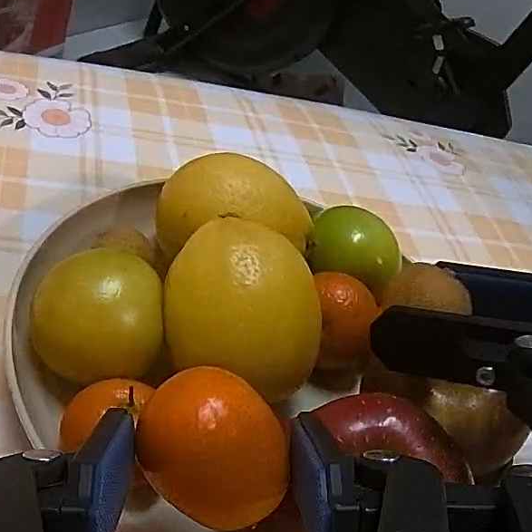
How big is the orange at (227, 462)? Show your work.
Real span: about 3.8 cm
Edges: (155, 390), (274, 509)
Apparent span = sqrt((274 - 155)^2 + (509 - 390)^2) = 168 px
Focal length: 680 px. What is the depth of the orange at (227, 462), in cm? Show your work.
Depth = focal length * real span / apparent span = 680 * 3.8 / 168 = 15.4 cm
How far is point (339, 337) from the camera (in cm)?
24.4
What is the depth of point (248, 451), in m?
0.14
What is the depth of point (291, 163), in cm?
39.5
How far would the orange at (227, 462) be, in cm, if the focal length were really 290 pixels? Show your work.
Depth = focal length * real span / apparent span = 290 * 3.8 / 168 = 6.6 cm
